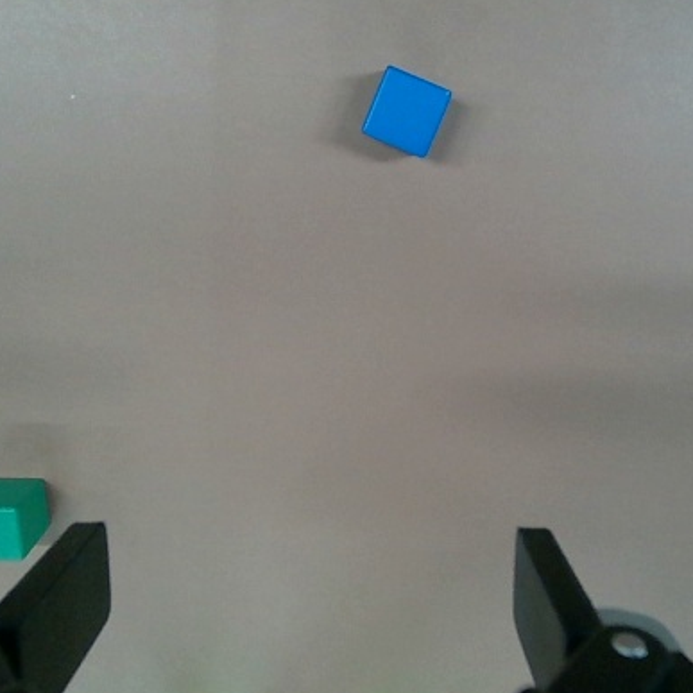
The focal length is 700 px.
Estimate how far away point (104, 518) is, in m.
0.619
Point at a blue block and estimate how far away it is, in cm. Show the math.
Position in the image: (409, 106)
Edge pixels: (392, 146), (420, 79)
Apparent size = √((420 − 392)² + (146 − 79)²) = 73 px
Actual size ≈ 5.0 cm
Distance from the camera = focal length × actual size ÷ apparent size = 700 × 5.0 ÷ 73 = 47.9 cm
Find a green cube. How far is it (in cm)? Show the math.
Position in the image: (4, 518)
Edge pixels: (4, 479), (4, 559)
Apparent size = 559 − 479 = 80 px
Actual size ≈ 6.7 cm
Distance from the camera = focal length × actual size ÷ apparent size = 700 × 6.7 ÷ 80 = 58.6 cm
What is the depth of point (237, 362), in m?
0.582
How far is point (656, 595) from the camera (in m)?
0.640
